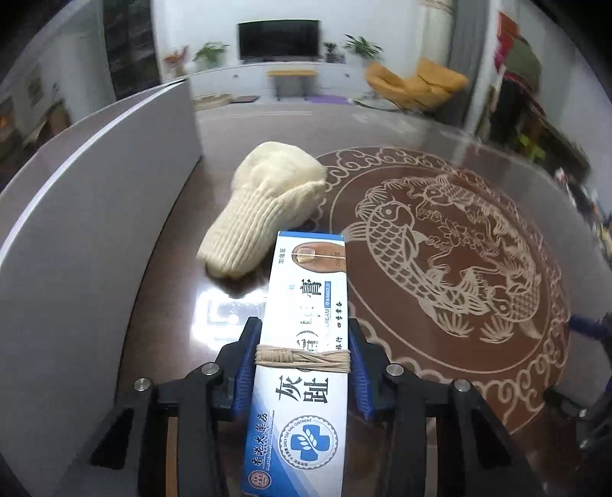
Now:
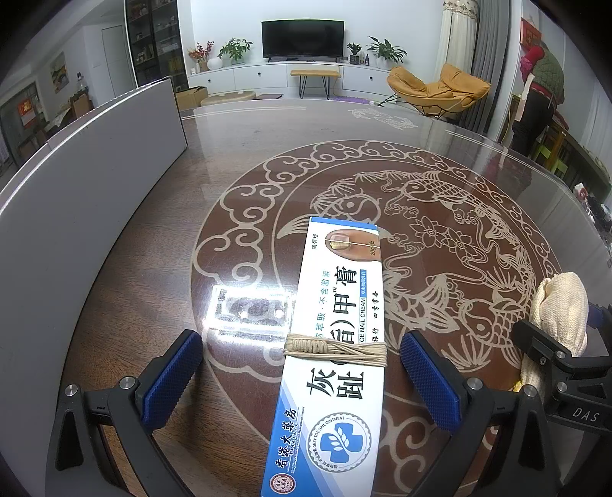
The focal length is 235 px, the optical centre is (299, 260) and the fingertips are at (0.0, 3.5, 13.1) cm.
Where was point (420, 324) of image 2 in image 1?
[461, 312]
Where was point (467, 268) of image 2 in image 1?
[485, 261]
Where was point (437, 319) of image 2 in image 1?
[474, 304]
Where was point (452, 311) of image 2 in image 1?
[482, 296]
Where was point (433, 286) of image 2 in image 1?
[465, 279]
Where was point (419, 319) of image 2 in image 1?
[462, 306]
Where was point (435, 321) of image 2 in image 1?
[472, 306]
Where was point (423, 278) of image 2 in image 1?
[458, 272]
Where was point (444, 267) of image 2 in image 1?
[469, 262]
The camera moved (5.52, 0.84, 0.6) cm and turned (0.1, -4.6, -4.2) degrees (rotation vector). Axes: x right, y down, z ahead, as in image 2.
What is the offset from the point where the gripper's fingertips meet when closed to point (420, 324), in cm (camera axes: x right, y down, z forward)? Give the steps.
Same point in image 1: (461, 312)
Lens distortion: too large to triangulate
Depth ≈ 12.1 cm
Right of the camera ≈ 7.1 cm
Down from the camera ≈ 3.8 cm
From the fingertips = (right, down, depth) − fingertips = (7.1, 3.8, 12.1) − (0.0, 3.5, 13.1) = (7.1, 0.3, -1.0) cm
Between the fingers? no
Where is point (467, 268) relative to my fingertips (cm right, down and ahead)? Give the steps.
Same point in image 1: (485, 261)
Lens distortion: too large to triangulate
Depth ≈ 14.4 cm
Right of the camera ≈ 12.6 cm
Down from the camera ≈ 0.6 cm
From the fingertips = (right, down, depth) − fingertips = (12.6, 0.6, 14.4) − (0.0, 3.5, 13.1) = (12.6, -2.9, 1.3) cm
Between the fingers? no
